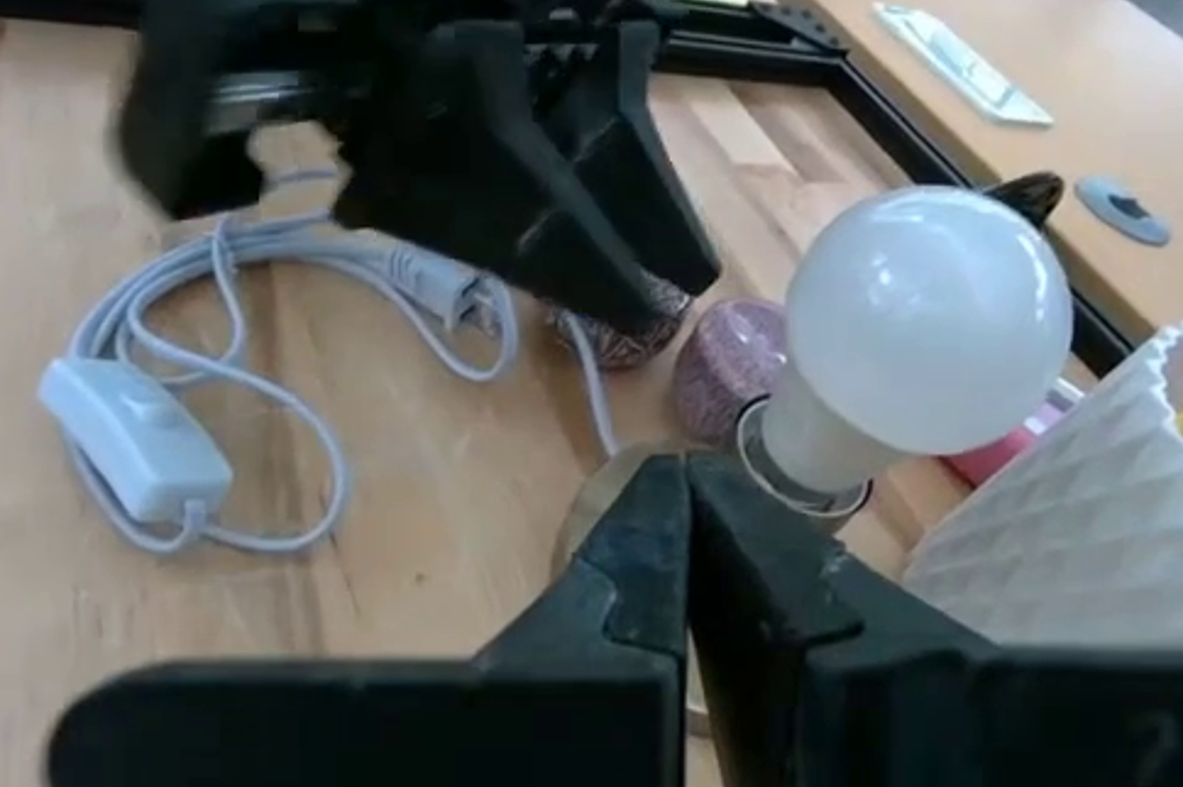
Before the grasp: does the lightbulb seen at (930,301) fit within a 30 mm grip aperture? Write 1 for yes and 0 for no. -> 0
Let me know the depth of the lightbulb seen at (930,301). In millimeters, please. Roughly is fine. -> around 148 mm
